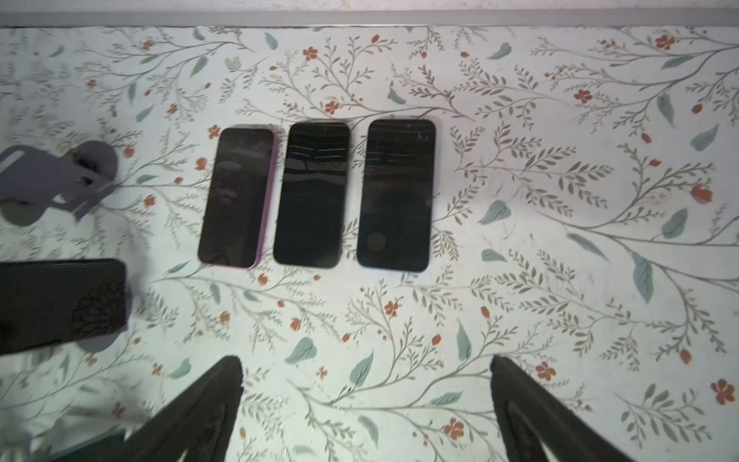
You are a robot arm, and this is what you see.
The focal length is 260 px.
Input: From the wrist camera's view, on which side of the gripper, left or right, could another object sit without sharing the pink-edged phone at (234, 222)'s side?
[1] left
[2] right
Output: 2
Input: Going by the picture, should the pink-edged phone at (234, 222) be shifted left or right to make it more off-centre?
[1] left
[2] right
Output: 1
